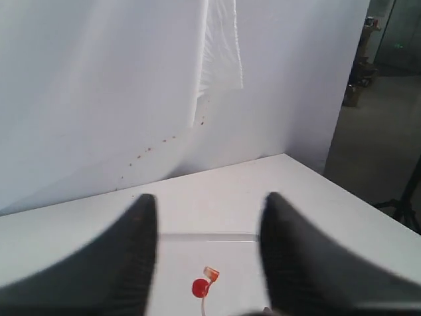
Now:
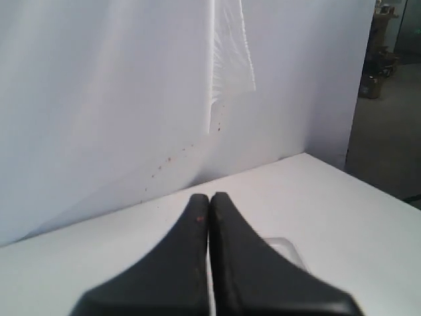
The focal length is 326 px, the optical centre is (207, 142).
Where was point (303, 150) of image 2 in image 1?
[283, 151]
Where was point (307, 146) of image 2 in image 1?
[287, 148]
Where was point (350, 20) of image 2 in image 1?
[339, 28]
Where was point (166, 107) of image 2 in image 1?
[151, 96]
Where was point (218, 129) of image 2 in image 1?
[202, 123]
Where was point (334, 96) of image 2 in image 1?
[316, 101]
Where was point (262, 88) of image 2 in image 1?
[248, 86]
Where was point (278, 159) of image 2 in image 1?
[258, 157]
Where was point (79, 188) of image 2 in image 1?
[54, 171]
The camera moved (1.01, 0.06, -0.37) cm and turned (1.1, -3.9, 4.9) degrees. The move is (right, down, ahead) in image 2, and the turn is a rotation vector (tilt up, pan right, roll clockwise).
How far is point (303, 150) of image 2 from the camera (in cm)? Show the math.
Match in image 1: (283, 151)
Lens distortion: small
Without the rotation = (283, 151) rotated by (-1.1, 3.9, -4.9) degrees = (308, 150)
Shift in x = 308 − 303 = 5 px, too small to triangulate
Depth by eye ≈ 102.4 cm
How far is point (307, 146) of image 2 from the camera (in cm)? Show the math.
Match in image 1: (287, 148)
Lens distortion: small
Without the rotation = (287, 148) rotated by (-1.1, 3.9, -4.9) degrees = (311, 146)
Shift in x = 311 − 307 = 4 px, too small to triangulate
Depth by eye ≈ 102.4 cm
